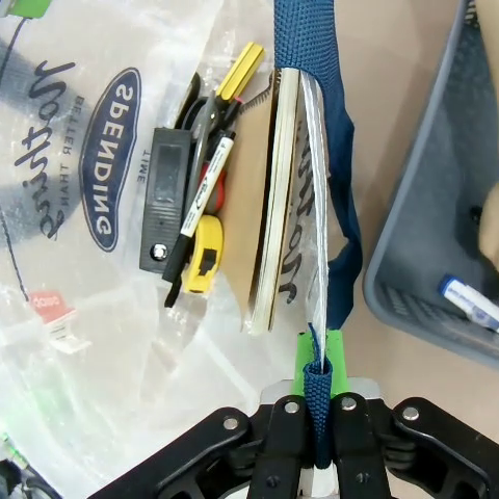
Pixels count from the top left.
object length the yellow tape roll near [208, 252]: 2.5 inches.
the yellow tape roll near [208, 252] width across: 0.8 inches.
